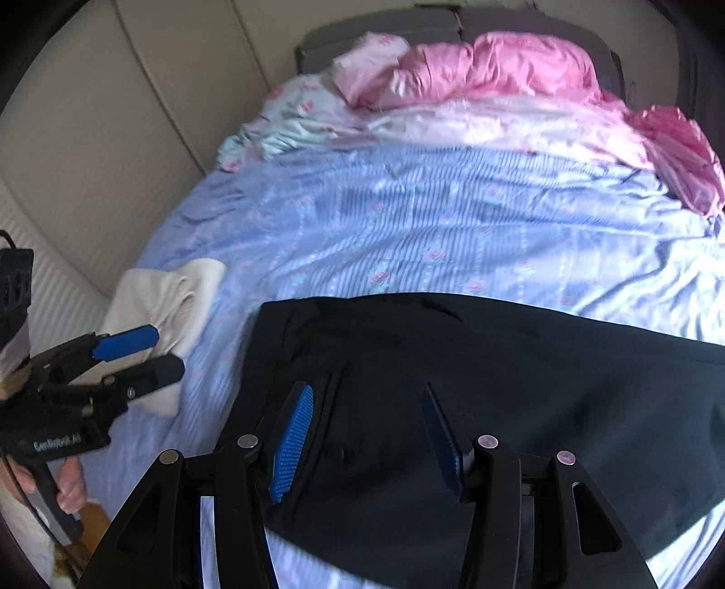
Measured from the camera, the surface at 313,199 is 37.5 cm away.
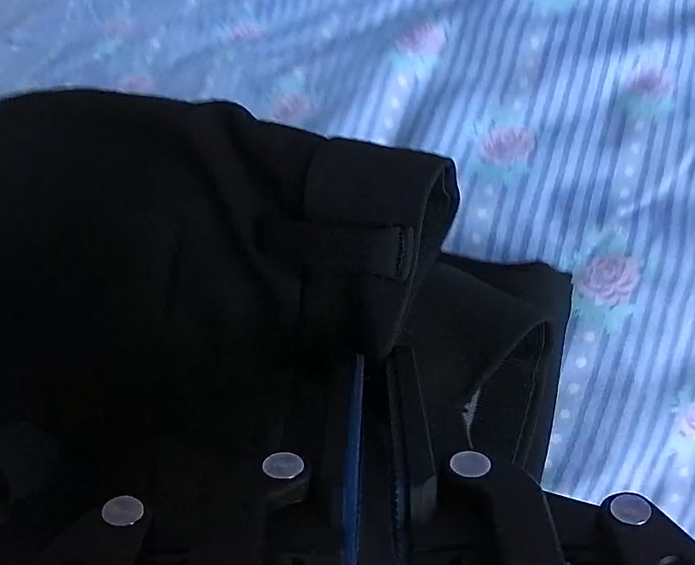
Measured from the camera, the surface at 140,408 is 17.5 cm away.
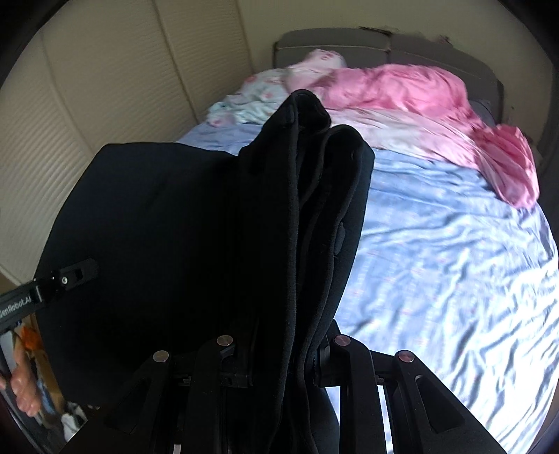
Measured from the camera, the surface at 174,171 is 17.8 cm away.
